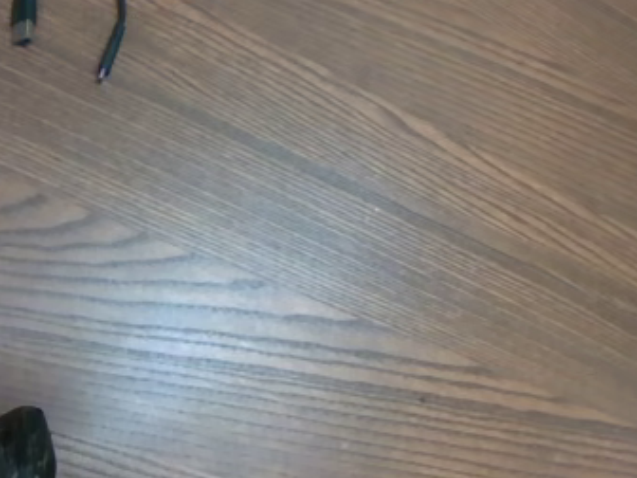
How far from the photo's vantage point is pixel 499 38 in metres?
0.518

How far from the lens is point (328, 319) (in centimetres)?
41.5

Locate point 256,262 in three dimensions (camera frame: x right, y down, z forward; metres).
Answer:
(-0.039, 0.015, 0.406)

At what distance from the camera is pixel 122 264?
377 millimetres

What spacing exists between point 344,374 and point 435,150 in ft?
0.604

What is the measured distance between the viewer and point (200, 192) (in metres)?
0.402

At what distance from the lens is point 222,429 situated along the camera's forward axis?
0.379 m

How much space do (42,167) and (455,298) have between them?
290mm

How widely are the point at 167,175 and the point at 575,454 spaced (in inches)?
14.33

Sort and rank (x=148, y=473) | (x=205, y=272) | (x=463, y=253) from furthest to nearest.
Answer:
(x=463, y=253) → (x=205, y=272) → (x=148, y=473)

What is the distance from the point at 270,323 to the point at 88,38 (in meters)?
0.215

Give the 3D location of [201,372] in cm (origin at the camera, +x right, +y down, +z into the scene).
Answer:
(-7.0, 8.1, 38.1)

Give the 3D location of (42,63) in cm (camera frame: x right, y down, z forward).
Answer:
(-16.8, -10.8, 38.4)

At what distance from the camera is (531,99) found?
516 millimetres

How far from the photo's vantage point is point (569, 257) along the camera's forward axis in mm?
498

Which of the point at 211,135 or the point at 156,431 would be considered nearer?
the point at 156,431

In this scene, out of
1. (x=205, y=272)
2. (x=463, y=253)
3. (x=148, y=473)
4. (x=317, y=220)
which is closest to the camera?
(x=148, y=473)

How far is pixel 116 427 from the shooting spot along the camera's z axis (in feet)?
1.180

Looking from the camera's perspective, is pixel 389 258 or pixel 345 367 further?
pixel 389 258

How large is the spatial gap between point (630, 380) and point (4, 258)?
468 mm

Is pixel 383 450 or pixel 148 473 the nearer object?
pixel 148 473

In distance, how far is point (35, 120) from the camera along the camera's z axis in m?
0.376

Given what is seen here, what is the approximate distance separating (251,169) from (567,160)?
0.918 feet
